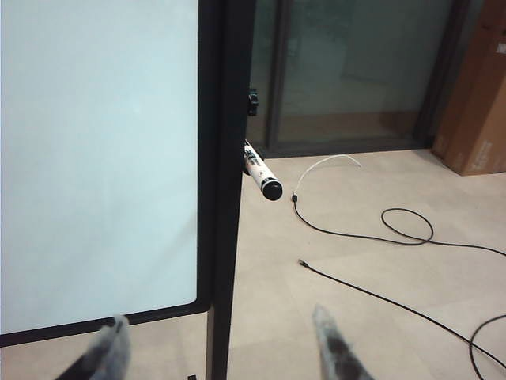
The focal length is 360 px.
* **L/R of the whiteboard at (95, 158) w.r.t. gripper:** left
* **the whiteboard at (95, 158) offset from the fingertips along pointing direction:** 17.9cm
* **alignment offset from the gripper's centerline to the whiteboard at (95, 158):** 11.7cm left, then 4.1cm down
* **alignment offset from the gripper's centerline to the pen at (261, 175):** 0.8cm right, then 4.9cm down
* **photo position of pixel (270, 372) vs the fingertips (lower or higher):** lower
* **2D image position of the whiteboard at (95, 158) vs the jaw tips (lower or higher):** higher
